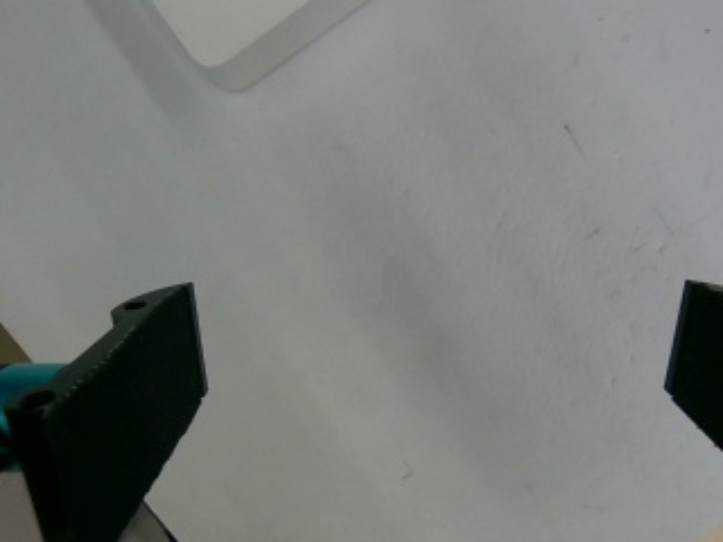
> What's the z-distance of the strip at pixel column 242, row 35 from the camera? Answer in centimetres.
I'd estimate 17.0 cm.
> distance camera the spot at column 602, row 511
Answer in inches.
Roughly 8.2 in from the viewpoint.
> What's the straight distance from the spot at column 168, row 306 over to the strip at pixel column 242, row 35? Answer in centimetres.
About 12.1 cm, straight-line.
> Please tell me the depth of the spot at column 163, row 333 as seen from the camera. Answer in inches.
3.3 in from the camera.
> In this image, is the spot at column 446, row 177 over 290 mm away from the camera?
no
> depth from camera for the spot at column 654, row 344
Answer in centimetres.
I'd estimate 20.3 cm.
